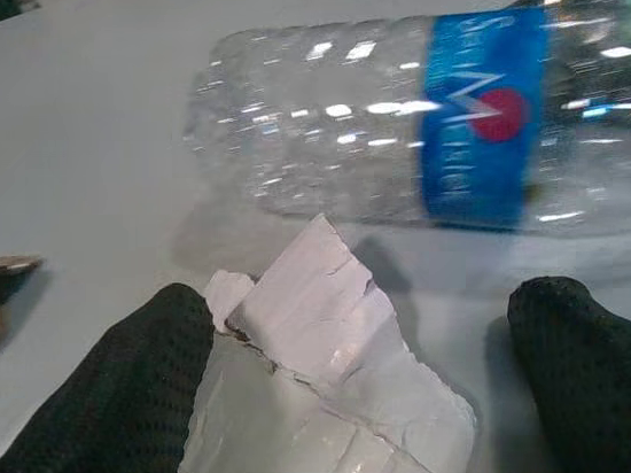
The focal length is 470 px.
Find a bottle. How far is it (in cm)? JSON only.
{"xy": [531, 119], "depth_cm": 9.3}
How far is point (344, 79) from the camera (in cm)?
11.0
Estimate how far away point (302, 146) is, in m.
0.121
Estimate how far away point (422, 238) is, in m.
0.127
